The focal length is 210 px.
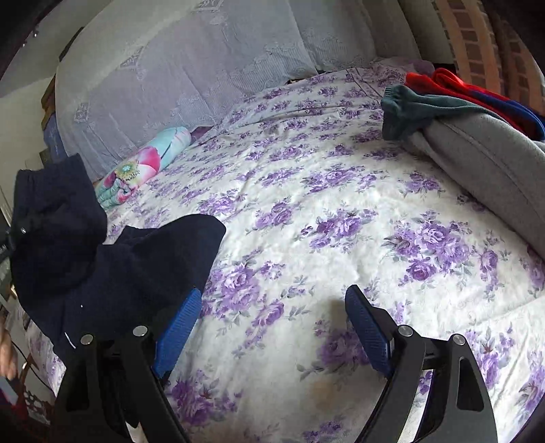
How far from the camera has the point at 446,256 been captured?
108 millimetres

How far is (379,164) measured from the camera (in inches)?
9.39

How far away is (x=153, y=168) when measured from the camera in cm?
61.1

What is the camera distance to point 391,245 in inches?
5.38

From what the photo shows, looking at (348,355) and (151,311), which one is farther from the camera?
(151,311)

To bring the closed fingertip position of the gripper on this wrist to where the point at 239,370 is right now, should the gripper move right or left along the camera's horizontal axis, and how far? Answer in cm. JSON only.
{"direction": "left", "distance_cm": 2.2}

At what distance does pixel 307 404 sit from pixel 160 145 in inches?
33.22

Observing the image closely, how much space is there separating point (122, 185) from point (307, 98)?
647 millimetres

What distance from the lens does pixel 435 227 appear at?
0.13m

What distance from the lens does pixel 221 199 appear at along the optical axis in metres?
0.30

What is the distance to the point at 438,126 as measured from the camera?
0.16 metres

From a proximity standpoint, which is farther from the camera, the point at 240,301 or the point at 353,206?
the point at 353,206

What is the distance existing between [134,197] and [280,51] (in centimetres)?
67.8

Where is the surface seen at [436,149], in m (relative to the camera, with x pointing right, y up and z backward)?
(0.187, 0.095, -0.173)

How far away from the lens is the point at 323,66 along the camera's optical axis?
55.1cm

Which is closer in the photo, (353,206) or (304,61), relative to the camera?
(353,206)

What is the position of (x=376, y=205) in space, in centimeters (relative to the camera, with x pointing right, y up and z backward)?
(9.4, 2.4, -17.7)

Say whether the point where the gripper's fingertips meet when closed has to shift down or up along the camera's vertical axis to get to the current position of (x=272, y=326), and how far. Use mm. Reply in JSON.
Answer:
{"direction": "down", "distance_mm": 23}

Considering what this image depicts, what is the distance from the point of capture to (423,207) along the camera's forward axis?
153 mm

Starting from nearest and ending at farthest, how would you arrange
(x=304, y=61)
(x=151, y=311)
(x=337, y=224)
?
1. (x=151, y=311)
2. (x=337, y=224)
3. (x=304, y=61)

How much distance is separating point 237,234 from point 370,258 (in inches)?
5.39

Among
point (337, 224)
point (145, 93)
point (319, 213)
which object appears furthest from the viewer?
point (145, 93)

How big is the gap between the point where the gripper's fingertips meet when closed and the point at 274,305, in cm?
1.5

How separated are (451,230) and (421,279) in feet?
0.19

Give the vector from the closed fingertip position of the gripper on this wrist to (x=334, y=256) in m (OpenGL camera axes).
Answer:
(0.044, 0.018, -0.023)

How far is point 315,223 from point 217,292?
10.6 cm

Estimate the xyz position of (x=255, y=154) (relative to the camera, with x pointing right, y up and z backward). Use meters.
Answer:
(-0.041, 0.168, -0.434)
